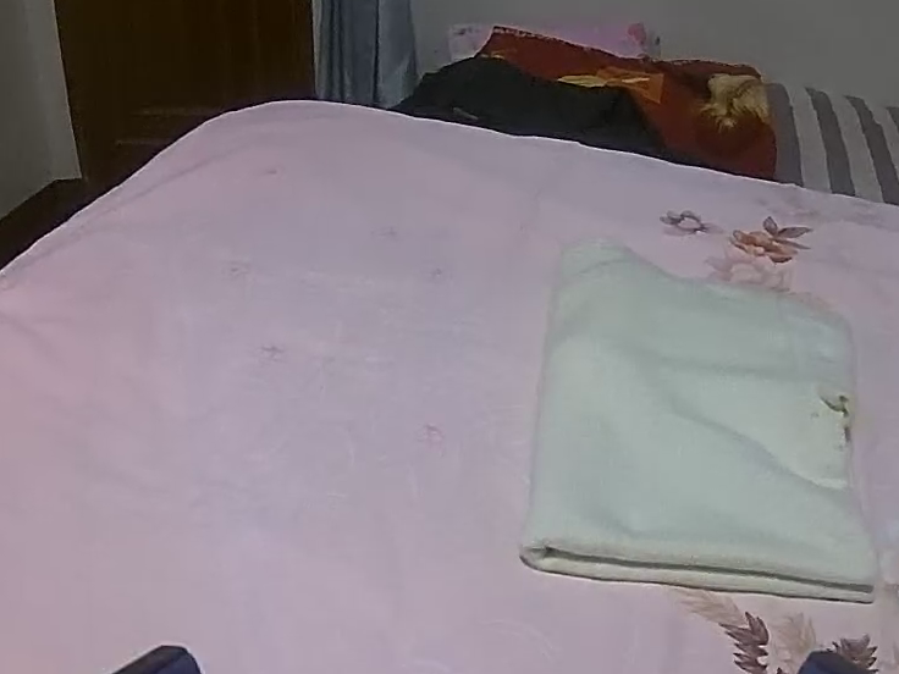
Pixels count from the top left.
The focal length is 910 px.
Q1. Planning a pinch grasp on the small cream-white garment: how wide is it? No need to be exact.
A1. 175 millimetres

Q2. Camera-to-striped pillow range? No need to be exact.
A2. 1739 millimetres

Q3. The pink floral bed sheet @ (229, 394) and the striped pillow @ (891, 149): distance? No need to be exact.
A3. 1668 millimetres

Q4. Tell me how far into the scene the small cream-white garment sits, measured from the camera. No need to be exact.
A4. 487 millimetres

